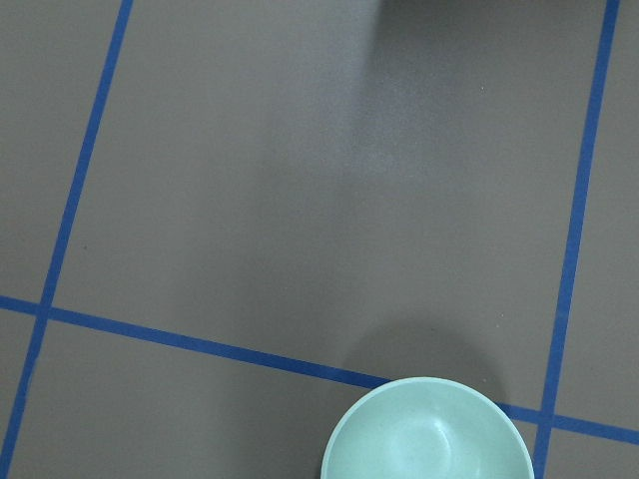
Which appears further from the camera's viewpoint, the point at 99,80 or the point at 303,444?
the point at 99,80

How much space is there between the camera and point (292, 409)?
35.6 centimetres

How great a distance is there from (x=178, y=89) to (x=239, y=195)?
10.6cm

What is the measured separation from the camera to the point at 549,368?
350 mm

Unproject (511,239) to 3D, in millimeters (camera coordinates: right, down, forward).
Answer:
(151, 1, 363)

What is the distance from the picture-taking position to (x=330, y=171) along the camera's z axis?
37.5cm

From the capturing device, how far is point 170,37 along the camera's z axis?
0.394m

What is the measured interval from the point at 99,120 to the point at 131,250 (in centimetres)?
11.6

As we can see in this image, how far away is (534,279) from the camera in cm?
35.8

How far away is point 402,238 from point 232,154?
15.5cm

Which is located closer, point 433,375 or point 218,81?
point 433,375

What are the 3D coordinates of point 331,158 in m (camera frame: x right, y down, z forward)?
(0.010, -0.065, 0.376)

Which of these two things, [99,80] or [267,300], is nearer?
[267,300]

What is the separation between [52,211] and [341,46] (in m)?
0.278

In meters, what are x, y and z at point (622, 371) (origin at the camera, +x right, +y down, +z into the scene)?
(0.229, 0.102, 0.347)

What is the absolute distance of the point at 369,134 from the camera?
0.377 m

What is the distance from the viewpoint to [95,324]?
370mm

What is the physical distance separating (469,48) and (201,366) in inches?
13.33

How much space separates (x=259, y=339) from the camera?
0.363 m

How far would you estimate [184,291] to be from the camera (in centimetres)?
37.0

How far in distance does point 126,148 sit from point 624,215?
1.331 ft
